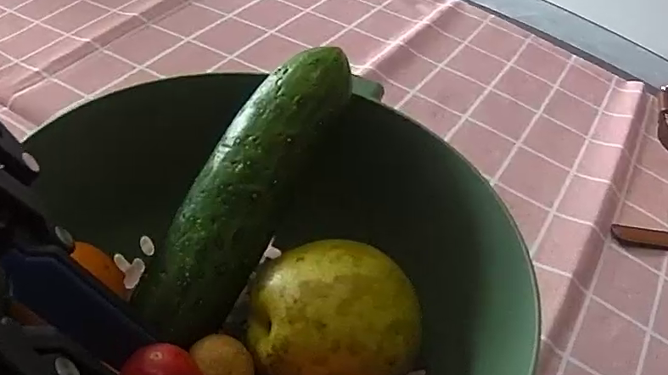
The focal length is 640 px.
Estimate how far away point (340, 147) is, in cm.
25.7
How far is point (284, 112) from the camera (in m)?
0.223
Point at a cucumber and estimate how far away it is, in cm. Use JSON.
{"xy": [227, 218], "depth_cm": 22.2}
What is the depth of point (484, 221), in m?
0.222
